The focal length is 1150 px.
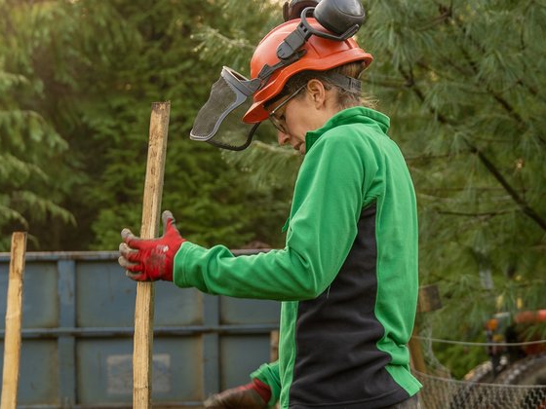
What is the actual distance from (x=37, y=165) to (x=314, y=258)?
10.5 meters

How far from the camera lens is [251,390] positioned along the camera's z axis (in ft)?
9.78

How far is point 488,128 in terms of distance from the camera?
6592 millimetres

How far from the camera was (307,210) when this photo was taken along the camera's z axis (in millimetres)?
2259

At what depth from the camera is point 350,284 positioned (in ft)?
7.81

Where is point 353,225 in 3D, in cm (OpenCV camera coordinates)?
(16, 4, 230)

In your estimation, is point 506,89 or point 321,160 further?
point 506,89

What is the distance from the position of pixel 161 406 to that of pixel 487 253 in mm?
2229

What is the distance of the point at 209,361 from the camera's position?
23.5 feet

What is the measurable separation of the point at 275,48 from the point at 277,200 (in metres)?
12.3

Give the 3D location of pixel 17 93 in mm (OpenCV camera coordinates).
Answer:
(-2876, -1244, 12793)

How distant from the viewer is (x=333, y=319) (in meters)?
2.40

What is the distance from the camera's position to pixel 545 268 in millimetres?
7023

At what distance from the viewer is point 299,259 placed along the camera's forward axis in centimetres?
226

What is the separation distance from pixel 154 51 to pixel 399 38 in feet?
27.8

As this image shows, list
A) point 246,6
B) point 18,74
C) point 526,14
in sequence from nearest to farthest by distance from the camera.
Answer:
point 526,14
point 246,6
point 18,74

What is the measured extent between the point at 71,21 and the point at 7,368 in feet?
31.3

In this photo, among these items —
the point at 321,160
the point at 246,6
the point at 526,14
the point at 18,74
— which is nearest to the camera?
the point at 321,160

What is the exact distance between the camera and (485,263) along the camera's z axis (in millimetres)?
7016

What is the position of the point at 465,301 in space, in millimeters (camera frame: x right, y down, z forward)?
(1169, 589, 6996)

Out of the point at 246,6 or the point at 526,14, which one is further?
the point at 246,6

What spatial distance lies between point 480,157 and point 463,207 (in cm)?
53

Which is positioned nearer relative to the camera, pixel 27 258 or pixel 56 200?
pixel 27 258
